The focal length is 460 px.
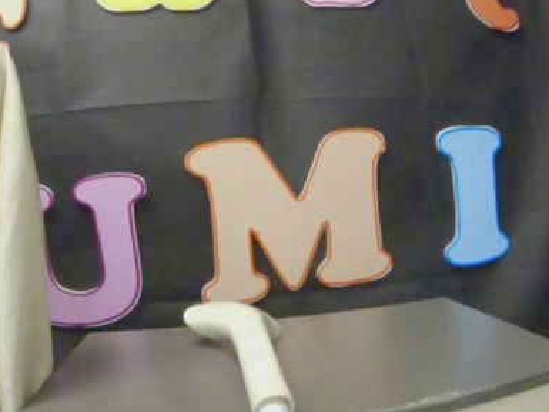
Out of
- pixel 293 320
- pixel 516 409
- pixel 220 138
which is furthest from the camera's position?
pixel 220 138

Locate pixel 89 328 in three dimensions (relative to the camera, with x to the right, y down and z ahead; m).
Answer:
(-0.332, 0.255, 0.759)

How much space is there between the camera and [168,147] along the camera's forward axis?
768mm

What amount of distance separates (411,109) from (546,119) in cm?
37.0

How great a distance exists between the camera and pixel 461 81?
869mm

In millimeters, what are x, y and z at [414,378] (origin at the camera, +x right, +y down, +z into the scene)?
(137, 178, 387)

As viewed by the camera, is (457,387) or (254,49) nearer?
(457,387)

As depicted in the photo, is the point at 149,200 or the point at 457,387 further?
the point at 149,200

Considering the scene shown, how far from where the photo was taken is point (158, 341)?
22.17 inches

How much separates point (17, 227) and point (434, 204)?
0.717 metres

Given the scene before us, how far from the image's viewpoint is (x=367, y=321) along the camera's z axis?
1.959 feet

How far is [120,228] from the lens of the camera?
2.486ft

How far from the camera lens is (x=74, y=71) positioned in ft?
2.444

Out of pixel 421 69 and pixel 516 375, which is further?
pixel 421 69

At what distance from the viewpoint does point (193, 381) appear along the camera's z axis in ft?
1.374

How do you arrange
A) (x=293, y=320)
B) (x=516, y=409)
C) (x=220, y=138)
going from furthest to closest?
(x=220, y=138) > (x=293, y=320) > (x=516, y=409)

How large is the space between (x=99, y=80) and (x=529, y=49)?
0.958 metres

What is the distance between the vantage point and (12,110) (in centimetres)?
38.5

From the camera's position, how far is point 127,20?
769 mm

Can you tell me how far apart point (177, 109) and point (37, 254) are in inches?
17.97

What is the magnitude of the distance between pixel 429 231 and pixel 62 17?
2.754 ft

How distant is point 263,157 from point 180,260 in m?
0.247

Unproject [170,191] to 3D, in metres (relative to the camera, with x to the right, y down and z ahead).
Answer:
(-0.175, -0.029, 0.768)
